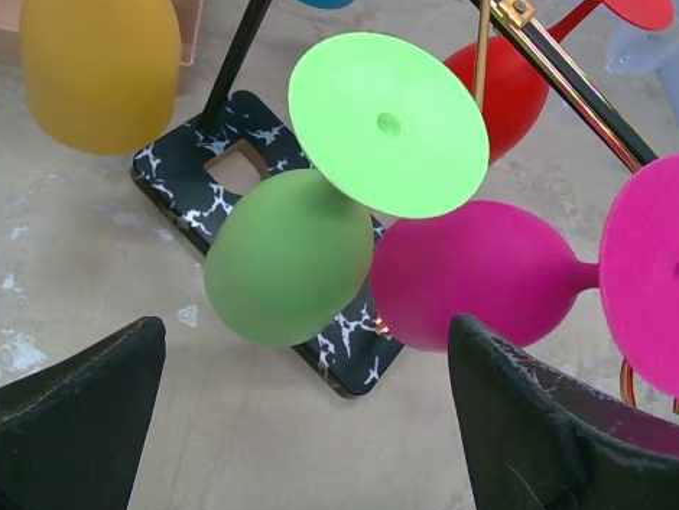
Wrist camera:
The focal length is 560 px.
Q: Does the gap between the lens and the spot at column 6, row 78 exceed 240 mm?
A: Yes.
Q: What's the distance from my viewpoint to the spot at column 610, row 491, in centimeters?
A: Roughly 6.6 cm.
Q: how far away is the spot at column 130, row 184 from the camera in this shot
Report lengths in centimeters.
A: About 44.4 cm.
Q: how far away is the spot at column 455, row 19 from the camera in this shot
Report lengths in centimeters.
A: That's 72.4 cm.
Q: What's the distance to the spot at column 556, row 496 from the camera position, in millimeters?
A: That's 81 mm.
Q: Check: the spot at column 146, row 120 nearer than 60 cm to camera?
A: Yes.
